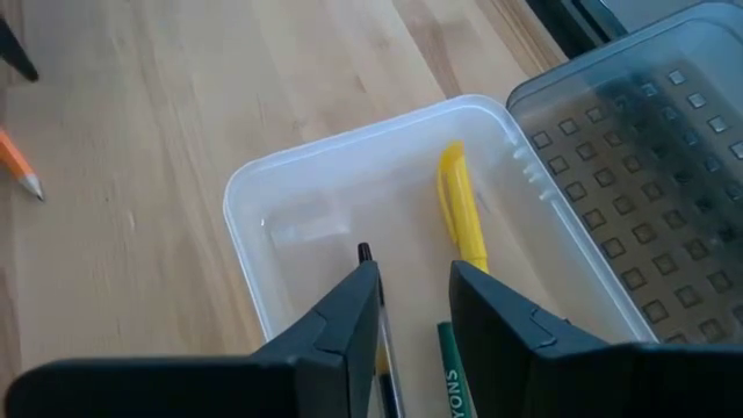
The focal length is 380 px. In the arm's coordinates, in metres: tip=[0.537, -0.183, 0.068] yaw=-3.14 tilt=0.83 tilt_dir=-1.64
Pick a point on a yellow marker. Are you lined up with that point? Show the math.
Yellow marker: at (462, 211)
Going straight down, the gripper lands at: (389, 318)
Offset right in the image ≈ 0.035 m
Offset up in the image ≈ 0.049 m
Image right, in the arm's axes = (cos(yaw), sin(yaw)) = (cos(-3.14), sin(-3.14)) = (-1.000, -0.002)
Image up, in the arm's axes = (-sin(yaw), cos(yaw)) = (0.002, -1.000)
Move = offset right · image right + offset up · image up = 0.035 · (-1.000, -0.002) + 0.049 · (0.002, -1.000) = (-0.035, -0.049) m
New position = tip + move = (0.537, -0.183) + (-0.035, -0.049) = (0.502, -0.232) m
Distance to move = √((-0.035)² + (-0.049)²) = 0.060 m
Lined up (within 0.02 m)? 0.060 ≥ 0.02, so no
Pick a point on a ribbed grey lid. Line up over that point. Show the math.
Ribbed grey lid: at (650, 151)
Going straight down, the gripper lands at: (389, 318)
Offset right in the image ≈ 0.140 m
Offset up in the image ≈ 0.087 m
Image right, in the arm's axes = (cos(yaw), sin(yaw)) = (cos(-3.14), sin(-3.14)) = (-1.000, -0.002)
Image up, in the arm's axes = (-sin(yaw), cos(yaw)) = (0.002, -1.000)
Move = offset right · image right + offset up · image up = 0.140 · (-1.000, -0.002) + 0.087 · (0.002, -1.000) = (-0.140, -0.087) m
New position = tip + move = (0.537, -0.183) + (-0.140, -0.087) = (0.397, -0.270) m
Distance to move = √((-0.140)² + (-0.087)²) = 0.165 m
Lined up to begin with (within 0.02 m)? 0.165 ≥ 0.02, so no
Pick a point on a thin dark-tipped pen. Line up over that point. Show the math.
Thin dark-tipped pen: at (388, 353)
Going straight down, the gripper lands at: (389, 318)
Offset right in the image ≈ -0.001 m
Offset up in the image ≈ -0.015 m
Image right, in the arm's axes = (cos(yaw), sin(yaw)) = (cos(-3.14), sin(-3.14)) = (-1.000, -0.002)
Image up, in the arm's axes = (-sin(yaw), cos(yaw)) = (0.002, -1.000)
Move = offset right · image right + offset up · image up = -0.001 · (-1.000, -0.002) + (-0.015) · (0.002, -1.000) = (0.001, 0.015) m
New position = tip + move = (0.537, -0.183) + (0.001, 0.015) = (0.538, -0.168) m
Distance to move = √(0.001² + 0.015²) = 0.015 m
Lined up to begin with (within 0.02 m)? 0.015 < 0.02, so yes
